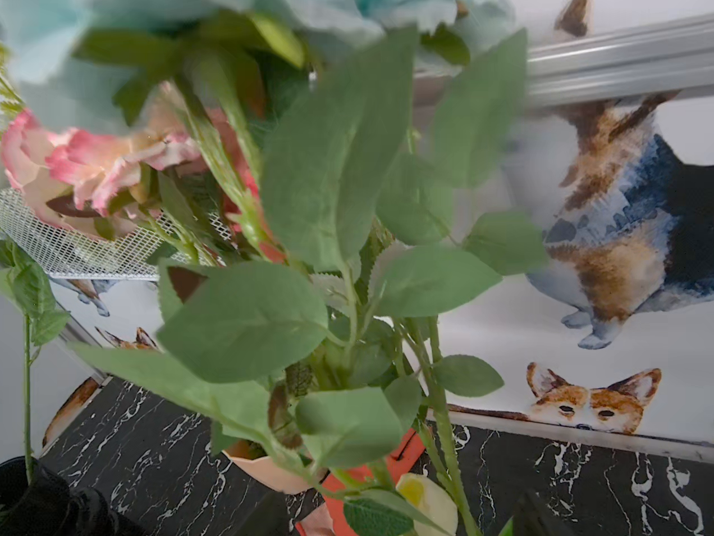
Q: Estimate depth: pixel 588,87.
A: 24.0 centimetres
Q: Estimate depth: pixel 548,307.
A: 39.1 centimetres
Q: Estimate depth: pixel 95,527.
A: 47.9 centimetres
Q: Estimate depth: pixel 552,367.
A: 43.8 centimetres
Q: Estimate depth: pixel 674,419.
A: 41.2 centimetres
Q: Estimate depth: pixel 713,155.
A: 26.0 centimetres
